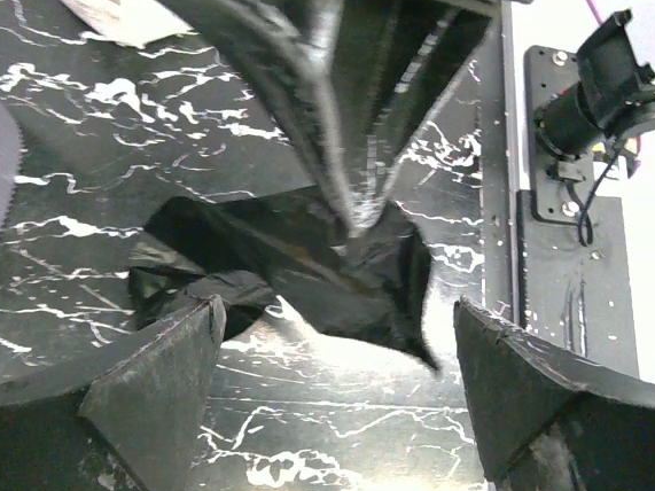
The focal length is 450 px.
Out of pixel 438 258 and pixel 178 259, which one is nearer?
pixel 178 259

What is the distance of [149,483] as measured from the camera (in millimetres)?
105

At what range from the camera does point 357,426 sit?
37.0cm

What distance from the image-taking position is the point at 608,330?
424mm

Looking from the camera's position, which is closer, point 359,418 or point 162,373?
point 162,373

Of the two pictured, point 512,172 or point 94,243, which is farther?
point 512,172

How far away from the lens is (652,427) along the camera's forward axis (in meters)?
0.059

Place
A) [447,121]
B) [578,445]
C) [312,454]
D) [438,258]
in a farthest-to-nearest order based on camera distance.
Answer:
[447,121], [438,258], [312,454], [578,445]

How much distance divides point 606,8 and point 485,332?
1.908 ft

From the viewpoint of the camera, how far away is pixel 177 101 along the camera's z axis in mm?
407

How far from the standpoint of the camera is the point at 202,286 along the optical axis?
36.6 centimetres

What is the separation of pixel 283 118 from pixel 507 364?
0.085 m

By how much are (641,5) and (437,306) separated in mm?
277

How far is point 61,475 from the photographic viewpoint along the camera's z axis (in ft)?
0.245

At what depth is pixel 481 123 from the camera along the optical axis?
471 millimetres

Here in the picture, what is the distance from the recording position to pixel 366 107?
117 mm

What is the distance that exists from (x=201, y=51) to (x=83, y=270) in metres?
0.225

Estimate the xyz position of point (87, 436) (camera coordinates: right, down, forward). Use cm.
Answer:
(-4.3, 3.5, 8.1)

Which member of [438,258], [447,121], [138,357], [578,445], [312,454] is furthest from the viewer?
[447,121]

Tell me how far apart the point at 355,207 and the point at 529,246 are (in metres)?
0.342

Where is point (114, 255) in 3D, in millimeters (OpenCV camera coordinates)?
(-174, 8, 368)

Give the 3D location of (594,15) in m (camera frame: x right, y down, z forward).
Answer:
(0.314, -0.270, 0.513)

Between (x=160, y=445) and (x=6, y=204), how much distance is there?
1.108 feet
